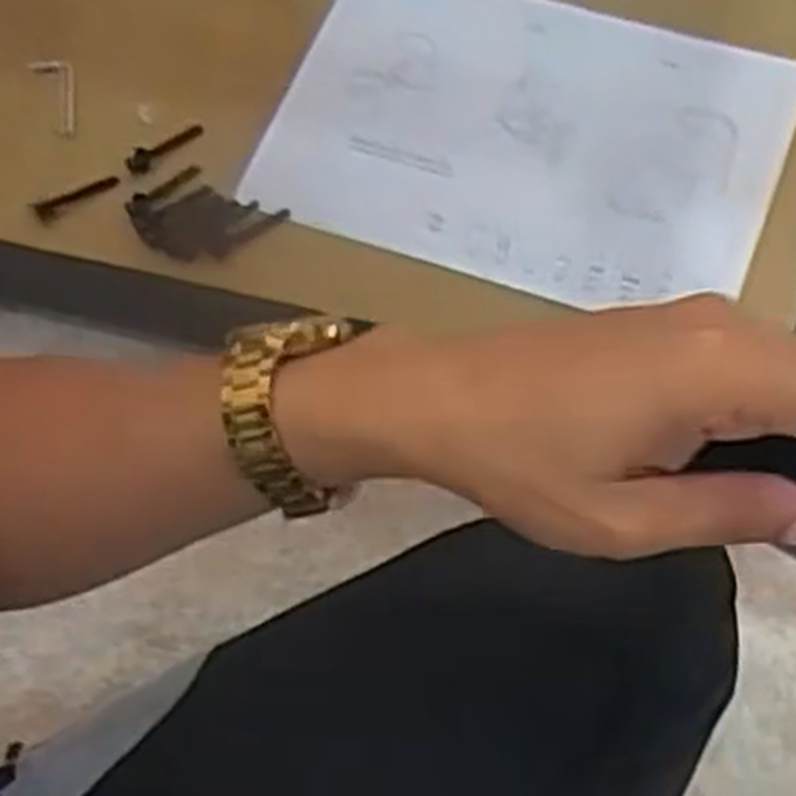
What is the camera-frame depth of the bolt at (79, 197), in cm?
74.2
